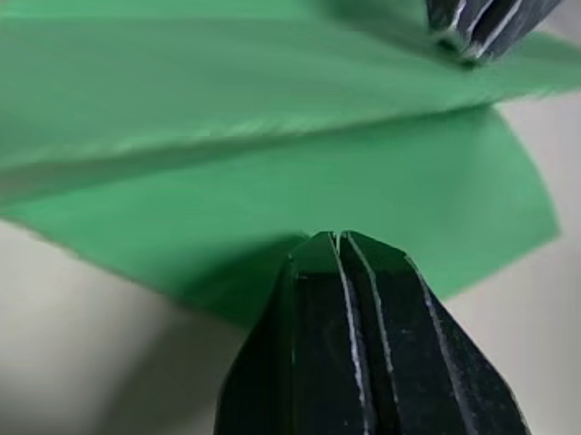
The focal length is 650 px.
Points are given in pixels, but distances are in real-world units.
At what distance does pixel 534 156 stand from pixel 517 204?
0.053 ft

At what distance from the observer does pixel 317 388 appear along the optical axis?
0.06m

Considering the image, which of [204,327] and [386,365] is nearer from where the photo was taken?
[386,365]

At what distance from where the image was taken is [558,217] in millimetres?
144

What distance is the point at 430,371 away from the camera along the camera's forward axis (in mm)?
64

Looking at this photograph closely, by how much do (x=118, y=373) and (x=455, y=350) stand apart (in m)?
0.04

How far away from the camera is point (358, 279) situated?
0.08 metres

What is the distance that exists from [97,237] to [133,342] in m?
0.01

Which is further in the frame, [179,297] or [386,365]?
[179,297]

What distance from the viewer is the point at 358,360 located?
0.216 feet

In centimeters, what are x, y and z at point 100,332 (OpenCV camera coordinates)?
(-2.4, 1.4, 8.2)

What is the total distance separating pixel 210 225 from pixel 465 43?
0.158 feet

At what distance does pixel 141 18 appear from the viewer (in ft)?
0.33

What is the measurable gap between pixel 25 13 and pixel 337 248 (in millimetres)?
55

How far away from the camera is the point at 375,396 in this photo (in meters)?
0.06

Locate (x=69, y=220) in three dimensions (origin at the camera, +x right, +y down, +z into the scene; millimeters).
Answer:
(-29, 0, 84)

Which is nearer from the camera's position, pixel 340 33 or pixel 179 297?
pixel 179 297

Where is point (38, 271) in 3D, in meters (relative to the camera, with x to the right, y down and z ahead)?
(-0.031, 0.007, 0.080)

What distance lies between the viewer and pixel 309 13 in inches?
4.83

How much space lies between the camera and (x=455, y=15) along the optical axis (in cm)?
9.6

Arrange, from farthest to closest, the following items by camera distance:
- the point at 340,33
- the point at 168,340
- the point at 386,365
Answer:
the point at 340,33 > the point at 168,340 > the point at 386,365

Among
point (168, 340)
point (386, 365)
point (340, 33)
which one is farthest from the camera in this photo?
point (340, 33)
